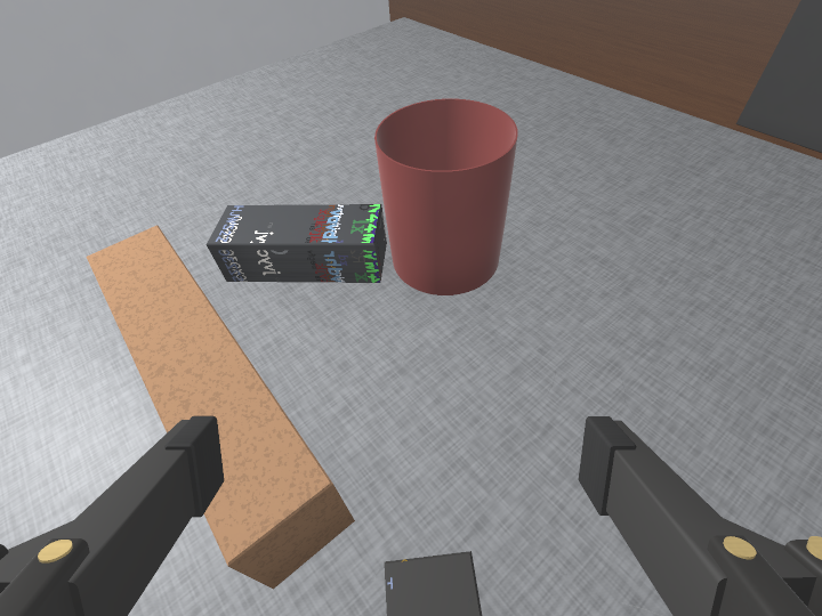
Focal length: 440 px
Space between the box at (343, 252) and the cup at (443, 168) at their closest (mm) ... 5
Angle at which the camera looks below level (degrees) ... 50
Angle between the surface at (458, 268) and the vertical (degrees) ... 1
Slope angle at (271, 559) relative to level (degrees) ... 90
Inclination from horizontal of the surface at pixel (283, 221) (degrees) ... 0
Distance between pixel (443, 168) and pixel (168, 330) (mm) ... 217
